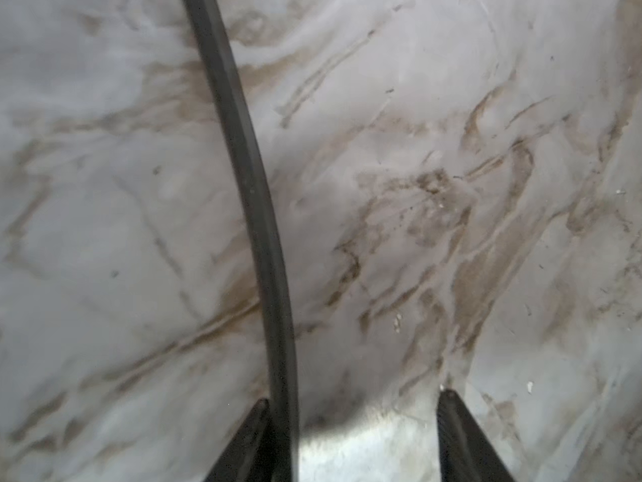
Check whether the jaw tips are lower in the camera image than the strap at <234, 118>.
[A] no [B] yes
[B]
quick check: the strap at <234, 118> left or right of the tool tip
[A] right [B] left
[B]
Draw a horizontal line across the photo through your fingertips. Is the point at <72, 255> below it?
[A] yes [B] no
[B]
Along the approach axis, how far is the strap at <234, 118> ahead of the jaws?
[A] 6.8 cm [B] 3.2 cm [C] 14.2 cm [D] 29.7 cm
[B]
